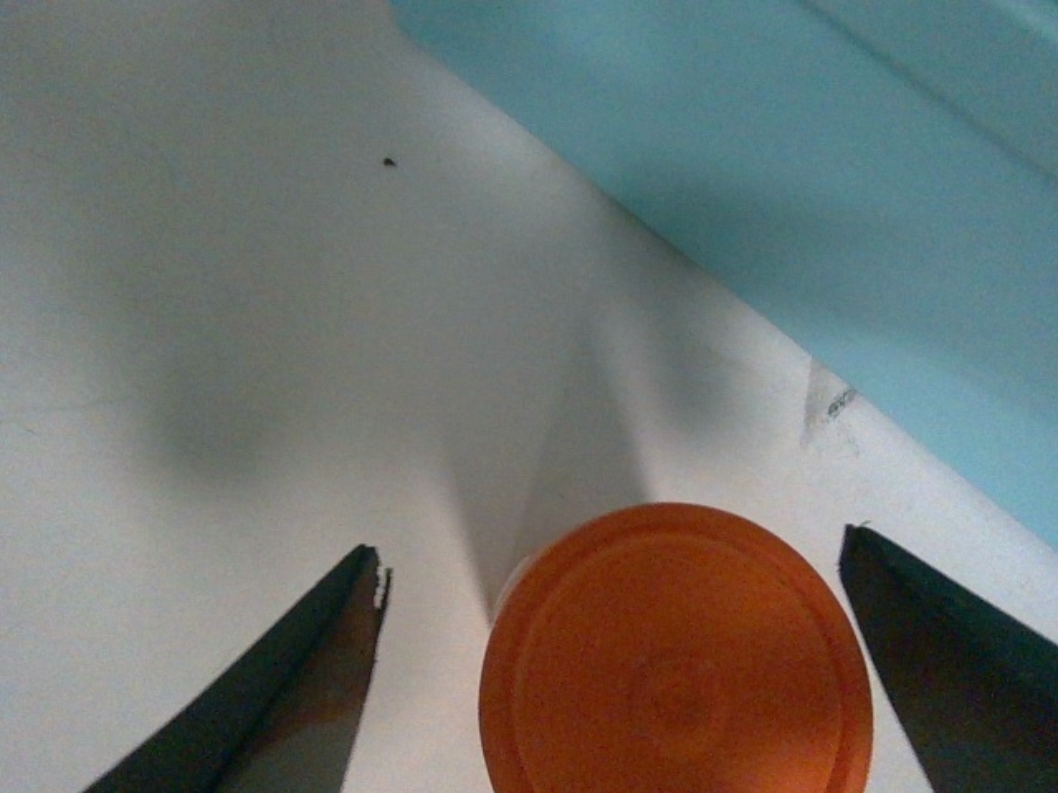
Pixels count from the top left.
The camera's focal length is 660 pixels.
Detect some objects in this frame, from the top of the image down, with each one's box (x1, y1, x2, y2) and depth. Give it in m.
- light blue box: [393, 0, 1058, 547], 0.116 m
- orange bottle cap: [479, 504, 873, 793], 0.080 m

